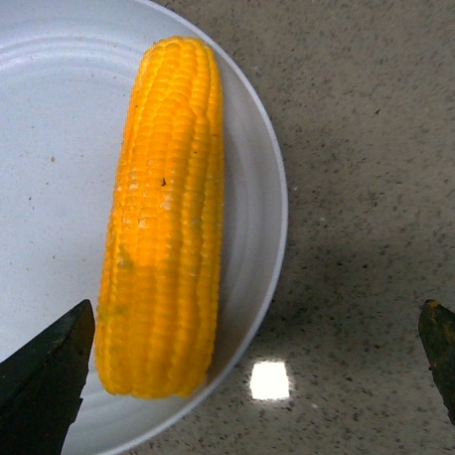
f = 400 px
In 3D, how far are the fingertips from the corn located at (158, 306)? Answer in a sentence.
The corn located at (158, 306) is located 54 millimeters from the end effector's fingertips.
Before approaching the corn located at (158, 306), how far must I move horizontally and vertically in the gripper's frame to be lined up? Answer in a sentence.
To line the gripper up with the corn located at (158, 306) in its own frame, it should move 30 millimeters left and 30 millimeters down.
